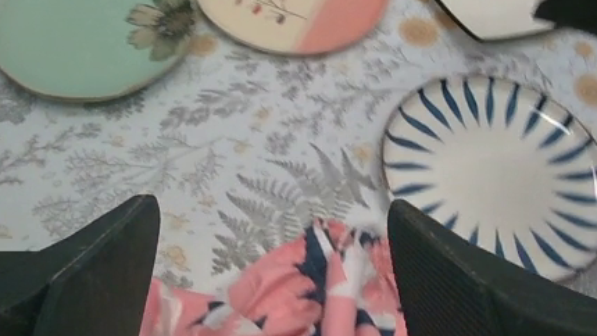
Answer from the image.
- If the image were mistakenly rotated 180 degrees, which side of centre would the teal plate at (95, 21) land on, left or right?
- Right.
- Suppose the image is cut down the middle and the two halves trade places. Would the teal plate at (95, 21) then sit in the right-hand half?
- Yes.
